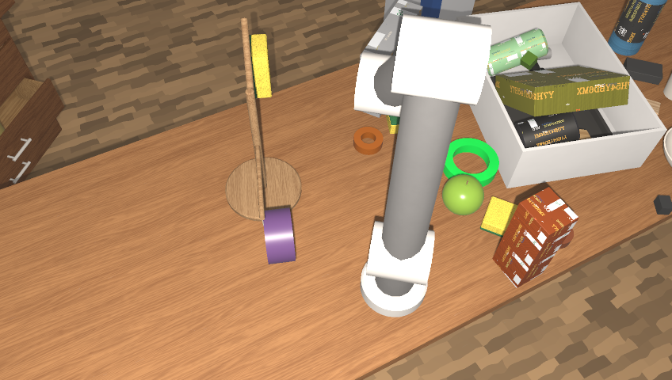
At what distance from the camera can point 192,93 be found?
2.59m

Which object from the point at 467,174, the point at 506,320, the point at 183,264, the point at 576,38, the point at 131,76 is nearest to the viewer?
the point at 183,264

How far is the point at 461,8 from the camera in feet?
9.36

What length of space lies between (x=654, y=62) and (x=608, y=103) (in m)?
0.40

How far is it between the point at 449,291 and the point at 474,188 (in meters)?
0.20

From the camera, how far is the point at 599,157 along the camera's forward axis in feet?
3.89

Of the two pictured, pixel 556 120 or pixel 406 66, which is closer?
pixel 406 66

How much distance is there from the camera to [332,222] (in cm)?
115.9

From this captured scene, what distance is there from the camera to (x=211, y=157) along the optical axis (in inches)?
49.15

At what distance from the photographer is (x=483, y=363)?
6.296 ft

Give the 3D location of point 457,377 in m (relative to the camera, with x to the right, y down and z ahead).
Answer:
(0.390, 0.601, 1.892)

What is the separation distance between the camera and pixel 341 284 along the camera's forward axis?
108.3 centimetres

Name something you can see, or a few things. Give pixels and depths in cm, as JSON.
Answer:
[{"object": "block", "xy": [528, 60], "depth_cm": 128.8}, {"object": "box", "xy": [563, 90], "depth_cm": 112.7}]

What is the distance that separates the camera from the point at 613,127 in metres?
1.31

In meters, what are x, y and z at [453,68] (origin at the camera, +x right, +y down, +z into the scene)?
(0.128, -0.132, 0.641)

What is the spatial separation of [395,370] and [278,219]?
3.526ft

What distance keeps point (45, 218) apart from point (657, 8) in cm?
138.9

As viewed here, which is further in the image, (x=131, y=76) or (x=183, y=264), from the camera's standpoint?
(x=131, y=76)
